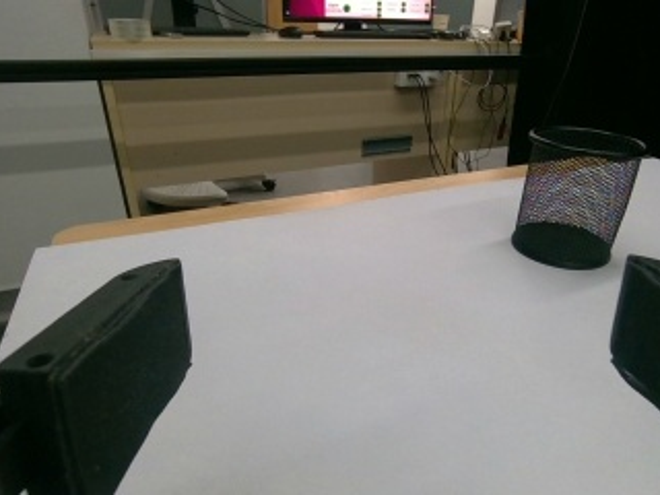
The spot at pixel (326,467) lies at roughly 0.20 m from the camera.
The depth of the spot at pixel (537,186) is 0.35 m.
The distance between the lens and the spot at pixel (182,149) is 1.41 m.
Of the spot at pixel (79,341) and the spot at pixel (308,386), the one in front from the camera's view is the spot at pixel (79,341).
Of the spot at pixel (324,50) and the spot at pixel (522,405), the one sitting further away is the spot at pixel (324,50).
